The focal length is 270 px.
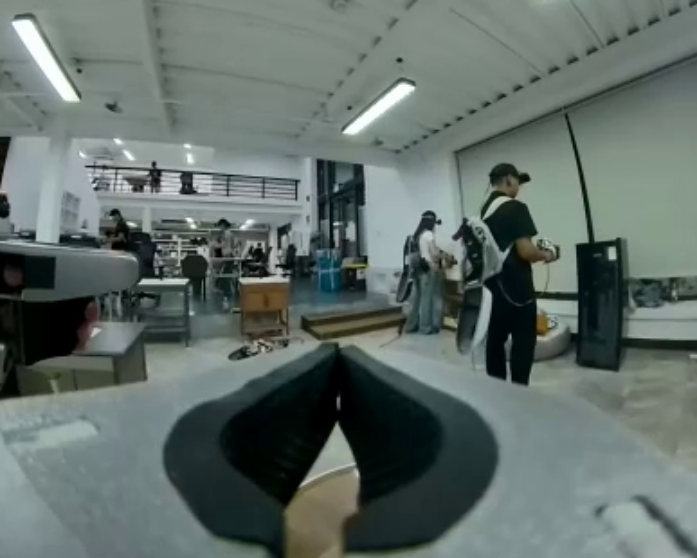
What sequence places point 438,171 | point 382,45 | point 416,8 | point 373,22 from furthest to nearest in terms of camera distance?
point 438,171, point 382,45, point 373,22, point 416,8

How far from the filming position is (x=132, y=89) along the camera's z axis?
80.25 inches

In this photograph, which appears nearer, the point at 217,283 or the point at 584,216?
the point at 584,216

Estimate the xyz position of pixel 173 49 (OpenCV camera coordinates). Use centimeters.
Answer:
(-162.9, -201.2, 162.1)

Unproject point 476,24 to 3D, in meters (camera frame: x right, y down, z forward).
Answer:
(1.183, -2.125, 1.583)

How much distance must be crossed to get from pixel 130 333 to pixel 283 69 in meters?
2.68

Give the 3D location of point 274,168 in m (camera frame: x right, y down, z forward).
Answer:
(-1.685, -2.465, 5.644)

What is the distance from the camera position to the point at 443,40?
1.82 metres

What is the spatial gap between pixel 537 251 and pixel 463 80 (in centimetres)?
232.8

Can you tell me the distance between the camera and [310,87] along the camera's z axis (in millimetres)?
2560

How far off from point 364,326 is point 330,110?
121.96 inches

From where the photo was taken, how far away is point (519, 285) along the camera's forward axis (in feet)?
5.20

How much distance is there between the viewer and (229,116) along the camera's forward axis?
3029mm

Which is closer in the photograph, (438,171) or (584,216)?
(584,216)

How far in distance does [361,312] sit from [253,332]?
5.484ft

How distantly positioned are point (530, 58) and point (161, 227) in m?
7.35

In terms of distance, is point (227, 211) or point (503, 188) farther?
point (227, 211)

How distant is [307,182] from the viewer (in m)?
5.87

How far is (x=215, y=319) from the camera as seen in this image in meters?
3.69

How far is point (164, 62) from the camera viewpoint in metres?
1.76

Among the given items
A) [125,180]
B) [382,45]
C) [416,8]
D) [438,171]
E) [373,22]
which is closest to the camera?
[416,8]

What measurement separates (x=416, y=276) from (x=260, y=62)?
10.676 ft

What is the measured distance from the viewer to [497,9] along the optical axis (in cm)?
138.5
